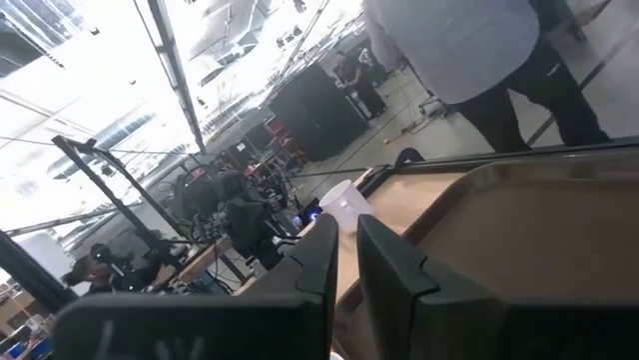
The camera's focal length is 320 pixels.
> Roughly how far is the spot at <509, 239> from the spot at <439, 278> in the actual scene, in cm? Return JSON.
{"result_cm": 38}
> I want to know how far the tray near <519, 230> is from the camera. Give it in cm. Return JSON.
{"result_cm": 38}
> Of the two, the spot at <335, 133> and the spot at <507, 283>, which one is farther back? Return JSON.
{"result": "spot at <335, 133>"}
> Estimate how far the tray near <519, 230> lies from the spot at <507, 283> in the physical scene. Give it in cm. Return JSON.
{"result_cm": 8}
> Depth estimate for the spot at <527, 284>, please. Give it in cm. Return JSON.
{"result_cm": 32}
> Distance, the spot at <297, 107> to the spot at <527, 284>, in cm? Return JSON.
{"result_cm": 450}
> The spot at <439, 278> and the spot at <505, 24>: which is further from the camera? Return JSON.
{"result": "spot at <505, 24>"}
